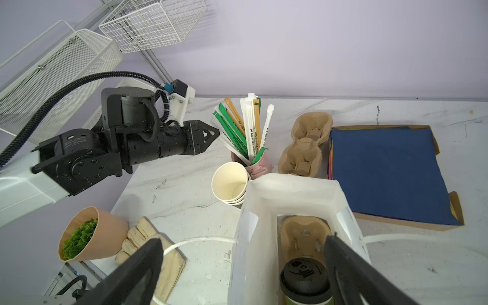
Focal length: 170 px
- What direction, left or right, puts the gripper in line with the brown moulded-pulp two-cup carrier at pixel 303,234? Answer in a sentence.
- Relative to the gripper, the brown moulded-pulp two-cup carrier at pixel 303,234 is on the right.
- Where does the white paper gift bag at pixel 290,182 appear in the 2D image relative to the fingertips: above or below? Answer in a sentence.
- The white paper gift bag at pixel 290,182 appears above the fingertips in the 2D image.
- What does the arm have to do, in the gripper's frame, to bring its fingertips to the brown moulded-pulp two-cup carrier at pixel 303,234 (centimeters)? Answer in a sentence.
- It's 14.6 cm to the right, 26.1 cm down and 21.5 cm forward.
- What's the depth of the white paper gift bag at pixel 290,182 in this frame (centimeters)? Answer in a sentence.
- The white paper gift bag at pixel 290,182 has a depth from the camera of 22.6 cm.
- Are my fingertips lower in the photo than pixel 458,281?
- No.
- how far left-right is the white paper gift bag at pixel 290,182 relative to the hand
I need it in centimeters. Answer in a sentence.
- To line the gripper up with the white paper gift bag at pixel 290,182, it needs to move 6.4 cm to the right.
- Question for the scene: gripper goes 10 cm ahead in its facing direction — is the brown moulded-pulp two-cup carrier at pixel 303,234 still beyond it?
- yes
